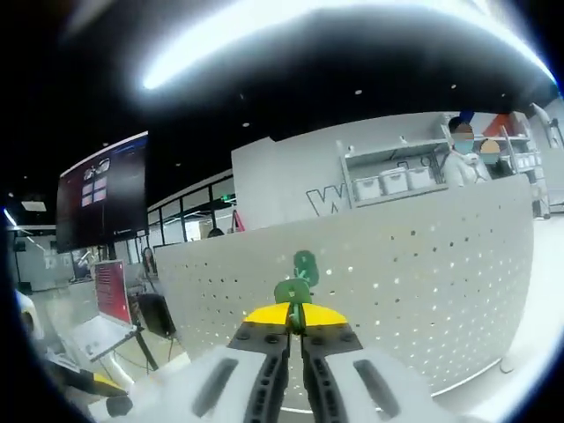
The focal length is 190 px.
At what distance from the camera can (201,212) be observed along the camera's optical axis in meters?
4.014

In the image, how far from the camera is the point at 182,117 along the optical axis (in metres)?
1.903

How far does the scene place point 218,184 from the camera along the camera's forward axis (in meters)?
3.876

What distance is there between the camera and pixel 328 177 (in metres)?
2.679

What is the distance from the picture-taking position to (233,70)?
1.454 meters

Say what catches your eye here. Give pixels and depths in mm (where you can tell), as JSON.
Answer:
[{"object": "dark screen", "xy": [101, 203]}, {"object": "red sign", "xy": [112, 291]}, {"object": "green hook assembly", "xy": [292, 292], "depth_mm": 119}]

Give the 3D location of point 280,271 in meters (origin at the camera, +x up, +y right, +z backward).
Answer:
(-0.067, -0.015, -0.221)

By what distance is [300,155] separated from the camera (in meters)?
2.809

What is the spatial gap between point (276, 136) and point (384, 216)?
10.084 feet

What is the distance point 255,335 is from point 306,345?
0.022m

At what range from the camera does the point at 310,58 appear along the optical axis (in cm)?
144.9

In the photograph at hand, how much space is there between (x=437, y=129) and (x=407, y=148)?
116.9 cm

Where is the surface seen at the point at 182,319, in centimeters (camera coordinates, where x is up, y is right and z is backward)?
(-20.7, -22.2, -28.5)

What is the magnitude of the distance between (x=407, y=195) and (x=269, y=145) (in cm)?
215.8

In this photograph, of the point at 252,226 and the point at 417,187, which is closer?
the point at 417,187

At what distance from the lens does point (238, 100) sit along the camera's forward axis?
6.400ft

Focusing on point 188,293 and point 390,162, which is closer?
point 188,293

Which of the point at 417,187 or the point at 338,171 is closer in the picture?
the point at 417,187
